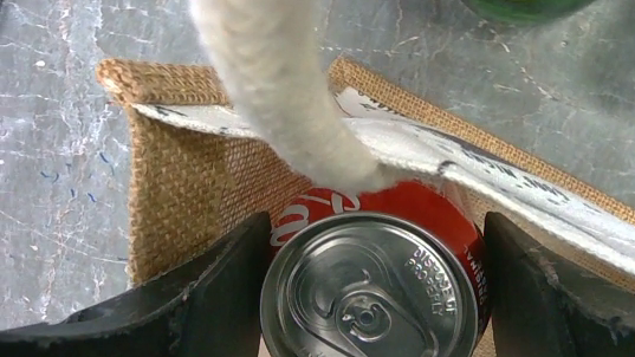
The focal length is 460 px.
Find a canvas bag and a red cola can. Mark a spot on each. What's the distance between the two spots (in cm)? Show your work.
Canvas bag: at (203, 174), depth ≈ 11.6 cm
Red cola can: at (374, 302), depth ≈ 11.1 cm
Gap across the image ≈ 5.3 cm
Depth gap = 11.6 - 11.1 = 0.5 cm
Straight-line distance = sqrt(gap across the image^2 + depth gap^2) = sqrt(5.3^2 + 0.5^2) = 5.3 cm
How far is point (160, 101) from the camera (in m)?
0.098
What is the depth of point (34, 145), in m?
0.279
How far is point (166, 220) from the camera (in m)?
0.105
